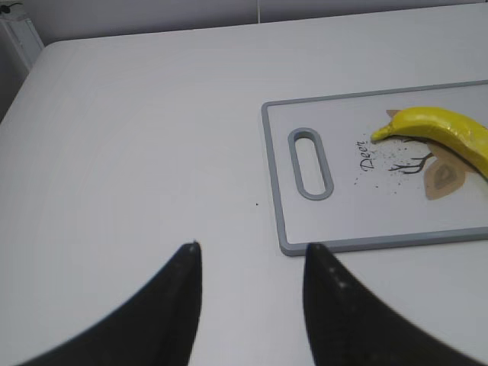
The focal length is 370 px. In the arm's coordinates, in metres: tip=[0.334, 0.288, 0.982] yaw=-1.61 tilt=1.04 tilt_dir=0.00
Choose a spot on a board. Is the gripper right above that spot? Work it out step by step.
Board: at (377, 203)
Where the gripper would land: below the picture
Gap right in the picture ~ 0.122 m
Gap up in the picture ~ 0.174 m
Picture right, in the arm's axes = (cos(yaw), sin(yaw)) = (cos(-1.61), sin(-1.61)) = (-0.039, -0.999)
Picture up, in the arm's axes = (-sin(yaw), cos(yaw)) = (0.999, -0.039)
Move = gap right * picture right + gap up * picture up = 0.122 * (-0.039, -0.999) + 0.174 * (0.999, -0.039) = (0.169, -0.129) m
Goal = tip + move = (0.334, 0.288) + (0.169, -0.129) = (0.503, 0.159) m
Distance to move = sqrt(0.169**2 + (-0.129)**2) = 0.213 m
Lined up (within 0.02 m)? 0.213 >= 0.02, so no
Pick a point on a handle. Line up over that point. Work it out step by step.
Handle: at (309, 133)
Where the gripper would land: below the picture
Gap right in the picture ~ 0.062 m
Gap up in the picture ~ 0.285 m
Picture right, in the arm's axes = (cos(yaw), sin(yaw)) = (cos(-1.61), sin(-1.61)) = (-0.039, -0.999)
Picture up, in the arm's axes = (-sin(yaw), cos(yaw)) = (0.999, -0.039)
Move = gap right * picture right + gap up * picture up = 0.062 * (-0.039, -0.999) + 0.285 * (0.999, -0.039) = (0.282, -0.073) m
Goal = tip + move = (0.334, 0.288) + (0.282, -0.073) = (0.616, 0.215) m
Distance to move = sqrt(0.282**2 + (-0.073)**2) = 0.291 m
Lined up to begin with (within 0.02 m)? 0.291 >= 0.02, so no
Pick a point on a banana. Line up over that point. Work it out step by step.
Banana: at (451, 129)
Where the gripper would land: below the picture
Gap right in the picture ~ 0.212 m
Gap up in the picture ~ 0.251 m
Picture right, in the arm's axes = (cos(yaw), sin(yaw)) = (cos(-1.61), sin(-1.61)) = (-0.039, -0.999)
Picture up, in the arm's axes = (-sin(yaw), cos(yaw)) = (0.999, -0.039)
Move = gap right * picture right + gap up * picture up = 0.212 * (-0.039, -0.999) + 0.251 * (0.999, -0.039) = (0.242, -0.222) m
Goal = tip + move = (0.334, 0.288) + (0.242, -0.222) = (0.576, 0.066) m
Distance to move = sqrt(0.242**2 + (-0.222)**2) = 0.328 m
Lined up to begin with (within 0.02 m)? 0.328 >= 0.02, so no
